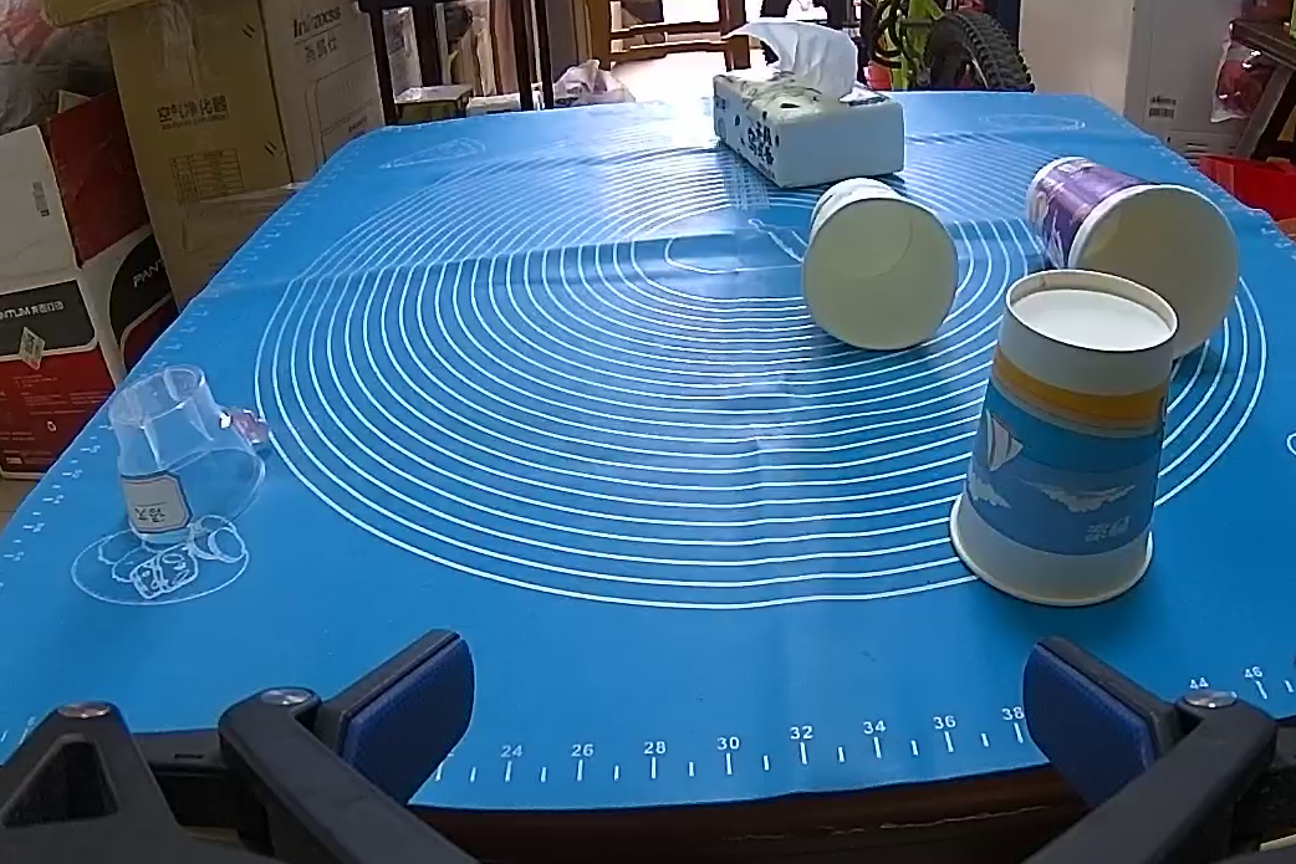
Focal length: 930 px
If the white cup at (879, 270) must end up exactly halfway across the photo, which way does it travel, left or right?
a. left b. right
a. left
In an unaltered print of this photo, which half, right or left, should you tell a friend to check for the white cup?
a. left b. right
b. right
